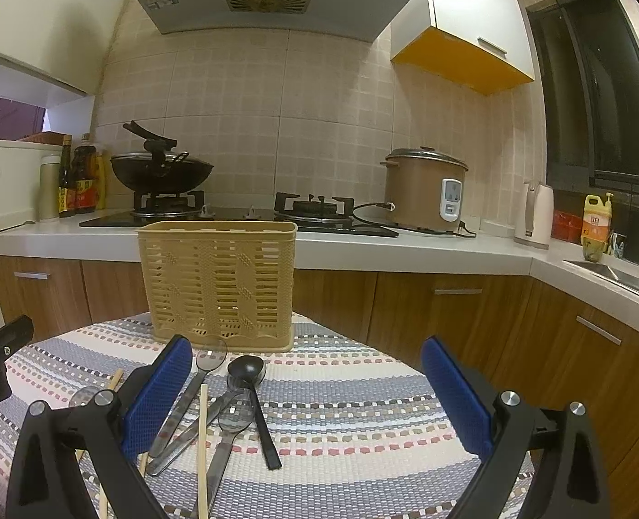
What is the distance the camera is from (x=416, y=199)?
0.779m

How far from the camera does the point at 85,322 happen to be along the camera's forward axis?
1.457 feet

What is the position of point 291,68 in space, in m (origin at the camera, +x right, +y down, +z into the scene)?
(-0.103, -0.742, 0.902)

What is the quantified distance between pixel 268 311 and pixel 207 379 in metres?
0.104

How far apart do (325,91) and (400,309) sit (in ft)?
2.818

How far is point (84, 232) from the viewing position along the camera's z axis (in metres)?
0.405

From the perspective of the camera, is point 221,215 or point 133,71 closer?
point 221,215

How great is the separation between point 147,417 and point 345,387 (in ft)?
0.775

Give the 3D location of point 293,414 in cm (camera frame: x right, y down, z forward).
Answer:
(-2.3, 14.2, 22.8)

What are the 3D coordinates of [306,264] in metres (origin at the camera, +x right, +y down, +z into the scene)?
(-0.023, 0.009, 0.481)

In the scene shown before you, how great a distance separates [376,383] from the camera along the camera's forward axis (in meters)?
0.276

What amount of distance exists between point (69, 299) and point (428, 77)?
1479 mm

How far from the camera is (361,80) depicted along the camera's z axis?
95.8cm

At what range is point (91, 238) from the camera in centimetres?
39.5

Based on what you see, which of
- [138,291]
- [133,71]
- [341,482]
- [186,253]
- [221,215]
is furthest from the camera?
[133,71]

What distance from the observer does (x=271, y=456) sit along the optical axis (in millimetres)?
176

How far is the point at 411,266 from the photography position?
518 mm

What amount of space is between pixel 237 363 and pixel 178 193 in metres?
0.593

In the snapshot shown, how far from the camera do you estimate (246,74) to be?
0.877 metres

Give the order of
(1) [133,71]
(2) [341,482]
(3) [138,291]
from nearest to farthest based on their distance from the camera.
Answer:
(2) [341,482] → (3) [138,291] → (1) [133,71]

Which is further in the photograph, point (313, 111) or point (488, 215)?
point (488, 215)

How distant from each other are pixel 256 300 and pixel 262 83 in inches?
37.09

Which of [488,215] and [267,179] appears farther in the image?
[488,215]
